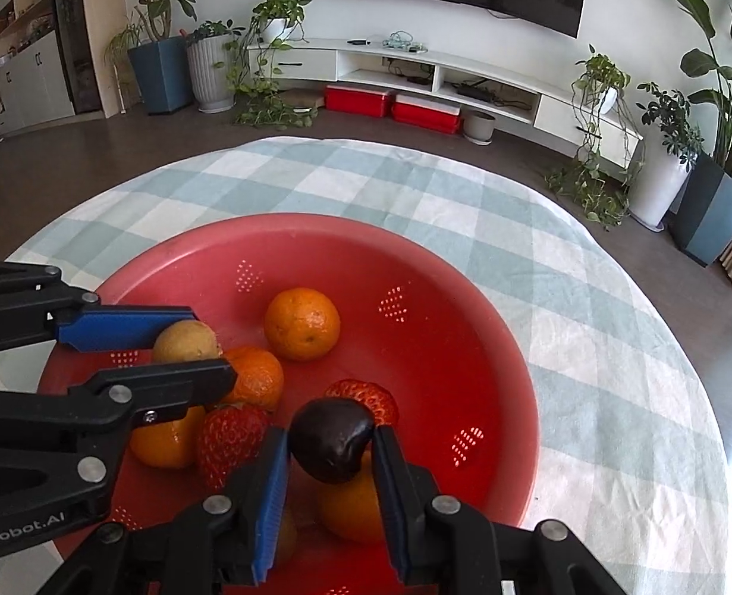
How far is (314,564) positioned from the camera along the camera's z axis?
104 millimetres

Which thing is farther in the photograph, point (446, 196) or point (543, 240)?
point (446, 196)

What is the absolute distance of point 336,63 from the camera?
5.183 feet

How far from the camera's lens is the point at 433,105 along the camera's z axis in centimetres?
166.8

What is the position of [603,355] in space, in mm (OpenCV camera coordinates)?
(165, 34, 211)

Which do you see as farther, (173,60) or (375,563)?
(173,60)

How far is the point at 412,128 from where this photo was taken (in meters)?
1.759

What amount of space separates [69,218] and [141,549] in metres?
0.376

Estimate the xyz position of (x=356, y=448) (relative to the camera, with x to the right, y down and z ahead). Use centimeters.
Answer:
(-0.2, 4.5, 10.3)

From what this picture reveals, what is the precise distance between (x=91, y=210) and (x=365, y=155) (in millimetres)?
300

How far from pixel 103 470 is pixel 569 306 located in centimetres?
27.9

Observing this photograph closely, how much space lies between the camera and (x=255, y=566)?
0.054m

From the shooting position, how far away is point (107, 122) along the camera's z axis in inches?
77.63

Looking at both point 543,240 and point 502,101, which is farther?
point 502,101

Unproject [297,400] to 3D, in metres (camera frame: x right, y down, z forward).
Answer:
(-0.032, 0.048, 0.165)

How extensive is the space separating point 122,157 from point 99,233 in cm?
173.6

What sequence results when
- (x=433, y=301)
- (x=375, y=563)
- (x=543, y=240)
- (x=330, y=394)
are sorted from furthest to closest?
(x=543, y=240) → (x=433, y=301) → (x=330, y=394) → (x=375, y=563)

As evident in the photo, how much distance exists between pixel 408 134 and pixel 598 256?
1.609 metres

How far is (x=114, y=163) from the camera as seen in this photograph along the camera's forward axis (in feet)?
4.775

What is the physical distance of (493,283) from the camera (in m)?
0.246

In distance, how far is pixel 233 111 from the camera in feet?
6.265

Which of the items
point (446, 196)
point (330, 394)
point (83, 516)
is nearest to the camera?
point (83, 516)

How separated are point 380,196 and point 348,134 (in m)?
1.492
